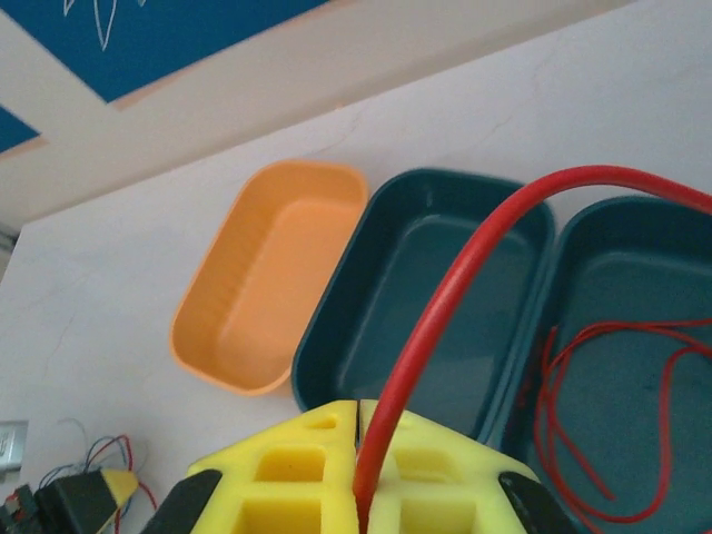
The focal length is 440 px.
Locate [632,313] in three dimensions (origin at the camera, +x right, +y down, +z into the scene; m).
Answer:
(0.219, 0.036, 0.341)

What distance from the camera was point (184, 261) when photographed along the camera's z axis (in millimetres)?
571

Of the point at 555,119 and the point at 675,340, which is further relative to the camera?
the point at 555,119

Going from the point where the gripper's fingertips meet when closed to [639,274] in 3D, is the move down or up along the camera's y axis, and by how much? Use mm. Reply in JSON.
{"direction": "up", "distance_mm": 28}

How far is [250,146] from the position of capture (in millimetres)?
625

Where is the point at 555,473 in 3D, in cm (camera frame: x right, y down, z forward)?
(14.6, 14.9, 31.3)

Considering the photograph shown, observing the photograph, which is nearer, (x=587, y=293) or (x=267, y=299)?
(x=587, y=293)

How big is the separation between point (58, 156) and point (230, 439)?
20.37 inches

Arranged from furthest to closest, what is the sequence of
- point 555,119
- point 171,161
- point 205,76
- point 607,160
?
point 171,161 > point 205,76 > point 555,119 > point 607,160

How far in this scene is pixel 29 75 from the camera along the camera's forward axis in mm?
535

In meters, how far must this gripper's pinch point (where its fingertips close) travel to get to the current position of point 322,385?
0.30

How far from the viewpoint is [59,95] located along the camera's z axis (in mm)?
562

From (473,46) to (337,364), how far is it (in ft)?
1.36

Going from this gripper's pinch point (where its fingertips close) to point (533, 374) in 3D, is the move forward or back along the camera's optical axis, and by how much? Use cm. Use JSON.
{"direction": "forward", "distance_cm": 23.2}

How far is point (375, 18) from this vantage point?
49.7 cm

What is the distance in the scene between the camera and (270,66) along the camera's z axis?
1.784 ft

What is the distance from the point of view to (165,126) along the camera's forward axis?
24.22 inches

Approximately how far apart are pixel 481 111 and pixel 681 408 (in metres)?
0.34

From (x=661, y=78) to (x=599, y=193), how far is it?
14.3 cm

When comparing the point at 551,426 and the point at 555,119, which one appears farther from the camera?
the point at 555,119

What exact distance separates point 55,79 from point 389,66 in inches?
16.58

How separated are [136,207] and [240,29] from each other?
0.32 meters

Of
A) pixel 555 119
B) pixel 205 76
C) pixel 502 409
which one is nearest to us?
pixel 502 409

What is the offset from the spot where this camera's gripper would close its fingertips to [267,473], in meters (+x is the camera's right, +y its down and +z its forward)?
(-0.015, 0.000, -0.024)

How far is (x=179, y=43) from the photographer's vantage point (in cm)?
51.2

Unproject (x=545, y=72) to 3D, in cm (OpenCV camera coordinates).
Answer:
(21.3, -21.6, 48.2)

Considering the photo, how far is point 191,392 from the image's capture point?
1.553 feet
